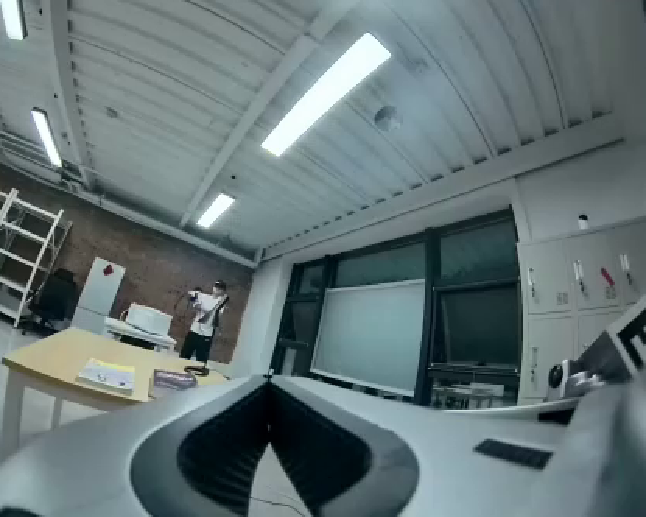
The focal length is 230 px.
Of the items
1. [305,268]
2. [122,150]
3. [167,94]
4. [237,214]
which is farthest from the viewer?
[305,268]

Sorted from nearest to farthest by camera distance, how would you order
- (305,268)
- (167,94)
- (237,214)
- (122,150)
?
(167,94) → (122,150) → (237,214) → (305,268)

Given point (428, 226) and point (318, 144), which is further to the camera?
point (428, 226)

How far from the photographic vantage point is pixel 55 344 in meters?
0.548

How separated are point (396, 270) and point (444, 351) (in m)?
1.161

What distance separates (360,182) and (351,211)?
59.6 cm

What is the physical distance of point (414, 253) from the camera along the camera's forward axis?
116.64 inches

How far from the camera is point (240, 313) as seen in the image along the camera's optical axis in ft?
15.543

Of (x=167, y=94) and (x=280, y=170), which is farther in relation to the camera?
(x=280, y=170)

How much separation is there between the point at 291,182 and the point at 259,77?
134.2cm

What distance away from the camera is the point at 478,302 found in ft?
7.117

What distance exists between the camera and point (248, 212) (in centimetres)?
357.7

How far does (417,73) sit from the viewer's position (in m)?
1.434

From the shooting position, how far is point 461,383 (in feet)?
6.356

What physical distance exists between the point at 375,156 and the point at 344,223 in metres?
1.205

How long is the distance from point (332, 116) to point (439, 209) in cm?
142.8

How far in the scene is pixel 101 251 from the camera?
3045 millimetres

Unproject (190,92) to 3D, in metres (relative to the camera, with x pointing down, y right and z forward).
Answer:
(-1.525, -1.102, 1.635)

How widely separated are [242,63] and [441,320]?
2.897 meters

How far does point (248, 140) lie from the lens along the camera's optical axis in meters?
2.198

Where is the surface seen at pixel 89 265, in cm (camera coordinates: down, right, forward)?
(11.6, -403.1, 285.8)

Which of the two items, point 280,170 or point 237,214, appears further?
point 237,214

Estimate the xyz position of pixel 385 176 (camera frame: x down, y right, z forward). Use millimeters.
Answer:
(-864, 683, 2503)
